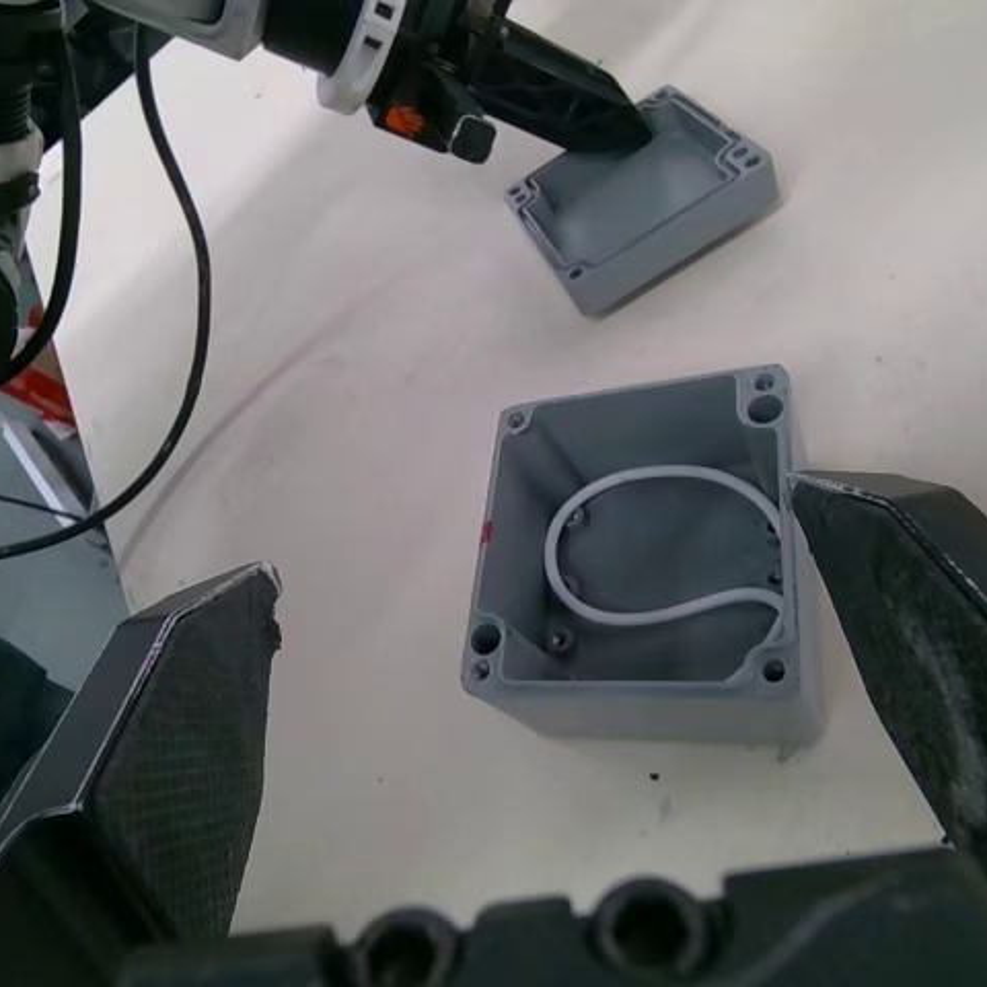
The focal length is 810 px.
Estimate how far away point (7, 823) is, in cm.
6.1
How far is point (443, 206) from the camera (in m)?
0.330
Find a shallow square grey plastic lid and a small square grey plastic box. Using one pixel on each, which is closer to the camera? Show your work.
Shallow square grey plastic lid: at (615, 221), depth ≈ 27.7 cm
Small square grey plastic box: at (724, 698), depth ≈ 14.9 cm
Comparison: 14.9 < 27.7
Closer: small square grey plastic box
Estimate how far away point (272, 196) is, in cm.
38.1
